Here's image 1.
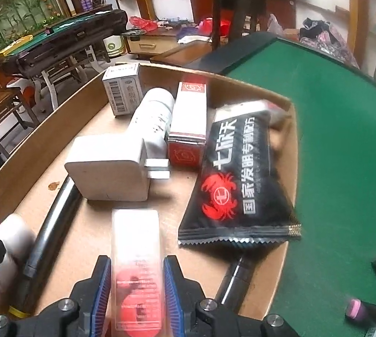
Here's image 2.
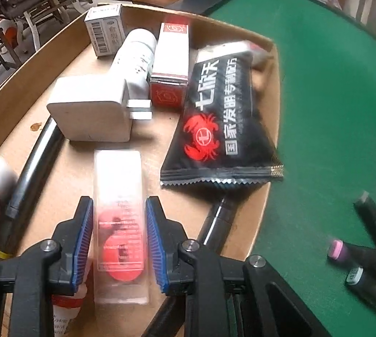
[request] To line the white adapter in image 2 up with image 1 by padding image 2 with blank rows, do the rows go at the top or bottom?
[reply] top
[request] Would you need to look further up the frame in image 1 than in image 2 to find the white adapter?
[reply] no
